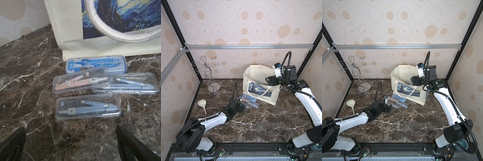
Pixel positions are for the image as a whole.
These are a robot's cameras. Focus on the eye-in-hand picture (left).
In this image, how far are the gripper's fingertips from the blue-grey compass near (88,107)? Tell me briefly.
The blue-grey compass near (88,107) is located 10.9 cm from the end effector's fingertips.
